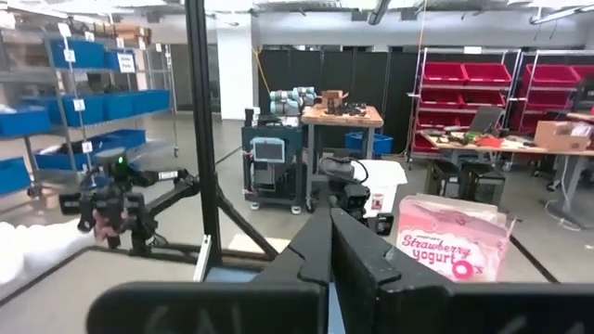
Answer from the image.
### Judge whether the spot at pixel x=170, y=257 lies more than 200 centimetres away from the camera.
no

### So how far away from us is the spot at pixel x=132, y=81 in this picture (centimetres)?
Looking through the camera, the spot at pixel x=132, y=81 is about 397.8 centimetres away.

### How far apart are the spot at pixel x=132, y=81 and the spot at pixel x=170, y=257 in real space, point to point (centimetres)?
The spot at pixel x=132, y=81 and the spot at pixel x=170, y=257 are 385.9 centimetres apart.

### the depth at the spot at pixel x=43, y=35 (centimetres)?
In this image, the depth of the spot at pixel x=43, y=35 is roughly 276.2 centimetres.

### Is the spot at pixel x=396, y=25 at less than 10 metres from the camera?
yes

